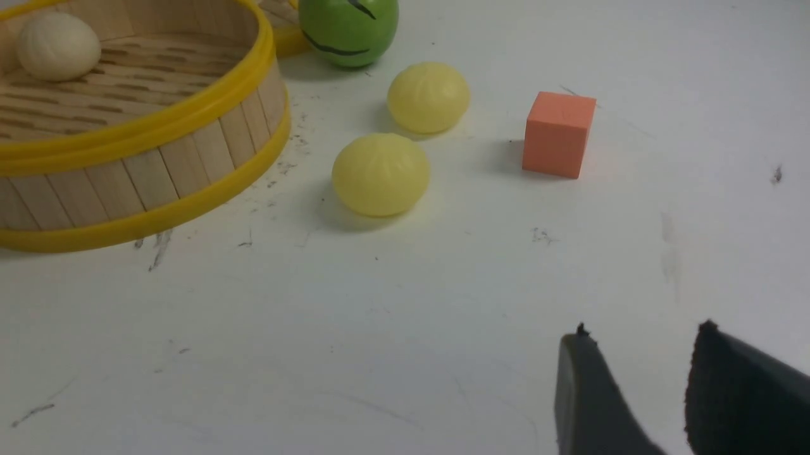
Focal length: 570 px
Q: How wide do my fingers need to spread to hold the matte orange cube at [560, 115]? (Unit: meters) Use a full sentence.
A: The estimated width of the matte orange cube at [560, 115] is 0.034 meters.
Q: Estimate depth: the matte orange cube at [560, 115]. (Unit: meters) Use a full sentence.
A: Relative to the camera, the matte orange cube at [560, 115] sits at a depth of 0.327 meters.
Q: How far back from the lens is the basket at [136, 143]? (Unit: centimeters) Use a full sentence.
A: The distance between the lens and the basket at [136, 143] is 28.7 centimeters.
